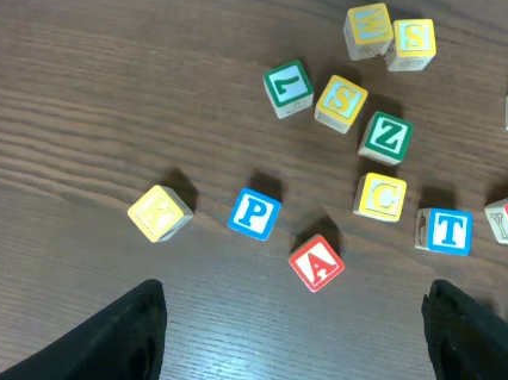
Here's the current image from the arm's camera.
### A horizontal line sweeps down the photo from the top edge. Which of the yellow block near (x=369, y=17) or the yellow cube near (x=379, y=199) does it touch first?
the yellow block

### If you stood in front of the camera facing into its lens, which hand would be on the side of the yellow cube near (x=379, y=199): right or left?
left

